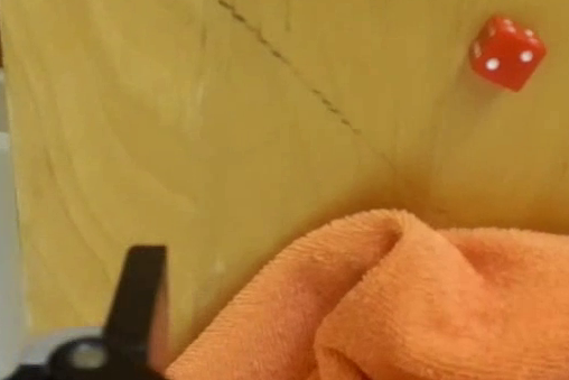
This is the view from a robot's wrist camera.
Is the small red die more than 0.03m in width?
no
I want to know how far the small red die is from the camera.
approx. 0.239m
